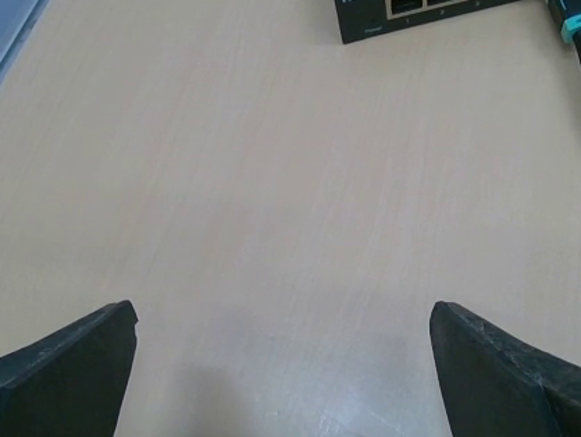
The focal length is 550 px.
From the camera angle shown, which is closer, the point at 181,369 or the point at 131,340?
the point at 131,340

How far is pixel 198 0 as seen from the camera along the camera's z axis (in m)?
0.27

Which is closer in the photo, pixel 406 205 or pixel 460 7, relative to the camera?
pixel 406 205

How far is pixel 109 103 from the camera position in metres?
0.25

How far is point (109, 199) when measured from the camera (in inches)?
8.95

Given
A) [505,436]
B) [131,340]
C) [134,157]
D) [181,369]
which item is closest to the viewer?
[505,436]

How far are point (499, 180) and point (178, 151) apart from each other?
5.03 inches

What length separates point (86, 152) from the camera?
0.24 meters

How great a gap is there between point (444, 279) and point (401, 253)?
1.7 cm

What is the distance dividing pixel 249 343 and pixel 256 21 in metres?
0.15

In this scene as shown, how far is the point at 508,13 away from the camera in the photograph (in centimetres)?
22.5

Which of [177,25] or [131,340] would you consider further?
[177,25]

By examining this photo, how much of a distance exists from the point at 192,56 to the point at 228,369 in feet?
0.49

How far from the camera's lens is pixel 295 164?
21.4 cm

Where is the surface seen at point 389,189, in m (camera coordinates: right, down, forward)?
(0.036, -0.010, 0.199)

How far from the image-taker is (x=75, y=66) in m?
0.27

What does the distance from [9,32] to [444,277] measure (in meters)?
0.30

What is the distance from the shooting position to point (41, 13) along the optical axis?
0.33m

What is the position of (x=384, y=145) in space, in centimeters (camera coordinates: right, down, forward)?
(3.6, -2.8, 20.9)

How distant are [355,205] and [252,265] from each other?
4.3 centimetres

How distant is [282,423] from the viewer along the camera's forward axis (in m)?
0.17

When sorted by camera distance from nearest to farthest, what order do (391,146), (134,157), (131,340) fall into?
(131,340) < (391,146) < (134,157)

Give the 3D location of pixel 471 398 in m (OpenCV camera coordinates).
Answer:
(0.040, 0.039, 0.115)
